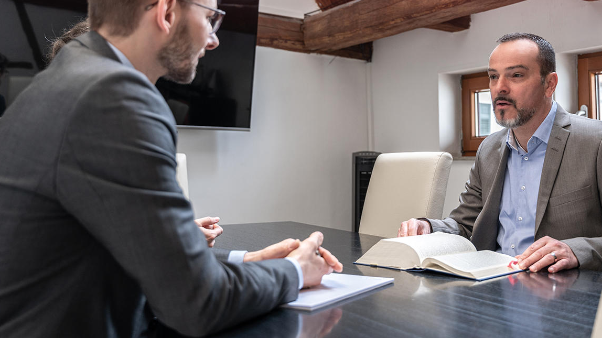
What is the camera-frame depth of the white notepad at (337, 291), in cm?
118.7
